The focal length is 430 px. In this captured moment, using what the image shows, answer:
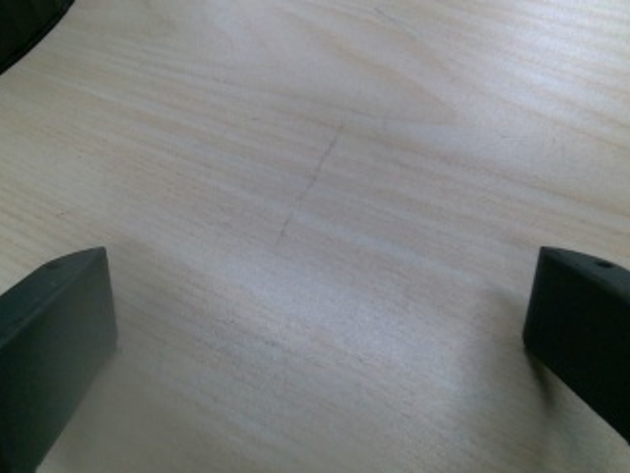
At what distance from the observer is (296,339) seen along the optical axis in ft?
0.33

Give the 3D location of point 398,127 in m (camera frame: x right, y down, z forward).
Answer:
(0.024, -0.032, 0.128)

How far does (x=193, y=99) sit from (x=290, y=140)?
1.31 inches

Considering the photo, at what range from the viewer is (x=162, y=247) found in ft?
0.35

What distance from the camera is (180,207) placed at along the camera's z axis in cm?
11.2

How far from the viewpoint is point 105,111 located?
12.4cm

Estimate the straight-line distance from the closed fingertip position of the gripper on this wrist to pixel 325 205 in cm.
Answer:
1.5

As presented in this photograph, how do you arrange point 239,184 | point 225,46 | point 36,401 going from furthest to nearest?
1. point 225,46
2. point 239,184
3. point 36,401

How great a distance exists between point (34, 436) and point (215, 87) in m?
0.10

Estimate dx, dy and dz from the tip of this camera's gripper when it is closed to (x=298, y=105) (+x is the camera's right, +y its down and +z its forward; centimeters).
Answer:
(-0.5, -4.6, 1.6)

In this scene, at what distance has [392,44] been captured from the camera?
142mm

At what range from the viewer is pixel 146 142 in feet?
0.39

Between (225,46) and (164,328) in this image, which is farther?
(225,46)

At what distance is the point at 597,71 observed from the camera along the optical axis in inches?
5.59

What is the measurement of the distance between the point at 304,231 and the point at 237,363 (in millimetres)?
37

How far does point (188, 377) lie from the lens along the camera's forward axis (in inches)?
3.71

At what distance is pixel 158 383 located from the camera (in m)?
0.09

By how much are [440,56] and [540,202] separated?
5.7cm

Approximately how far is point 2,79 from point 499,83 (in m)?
0.16

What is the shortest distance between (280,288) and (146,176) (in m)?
0.05

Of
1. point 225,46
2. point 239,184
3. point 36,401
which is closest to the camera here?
point 36,401

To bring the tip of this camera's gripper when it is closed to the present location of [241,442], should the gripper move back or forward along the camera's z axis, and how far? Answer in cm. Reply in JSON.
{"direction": "back", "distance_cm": 2.3}

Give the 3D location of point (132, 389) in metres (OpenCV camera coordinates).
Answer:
(-0.041, 0.034, 0.092)

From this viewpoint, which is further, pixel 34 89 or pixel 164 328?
pixel 34 89

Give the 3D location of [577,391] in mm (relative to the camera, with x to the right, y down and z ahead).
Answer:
(46, 27, 78)

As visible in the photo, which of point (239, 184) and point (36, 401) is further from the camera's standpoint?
point (239, 184)

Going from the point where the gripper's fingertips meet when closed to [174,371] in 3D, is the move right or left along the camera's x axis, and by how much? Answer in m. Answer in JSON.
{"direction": "left", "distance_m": 0.032}
